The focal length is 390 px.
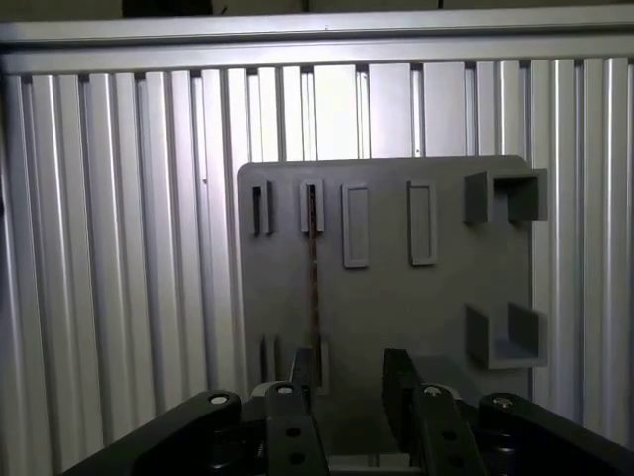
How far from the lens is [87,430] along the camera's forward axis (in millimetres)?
289

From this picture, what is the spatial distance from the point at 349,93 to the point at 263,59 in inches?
2.58

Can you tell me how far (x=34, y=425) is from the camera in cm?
28.7

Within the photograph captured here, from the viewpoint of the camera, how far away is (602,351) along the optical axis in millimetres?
293

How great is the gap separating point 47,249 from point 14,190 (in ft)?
0.155

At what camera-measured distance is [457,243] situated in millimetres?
279

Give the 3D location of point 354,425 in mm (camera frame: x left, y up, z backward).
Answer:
(-27, -136, -288)

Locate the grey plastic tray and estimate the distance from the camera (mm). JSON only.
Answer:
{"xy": [396, 288], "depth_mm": 280}

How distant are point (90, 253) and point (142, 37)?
6.20 inches

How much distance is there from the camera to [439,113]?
11.05 inches

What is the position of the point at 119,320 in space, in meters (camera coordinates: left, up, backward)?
(0.145, -0.057, -0.285)

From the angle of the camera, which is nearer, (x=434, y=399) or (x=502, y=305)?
(x=434, y=399)

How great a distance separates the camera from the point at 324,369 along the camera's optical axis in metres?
0.269

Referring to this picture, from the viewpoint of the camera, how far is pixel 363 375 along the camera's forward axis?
0.933ft

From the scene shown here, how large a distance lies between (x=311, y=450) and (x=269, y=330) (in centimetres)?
20.2

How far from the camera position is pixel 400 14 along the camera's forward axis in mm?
275
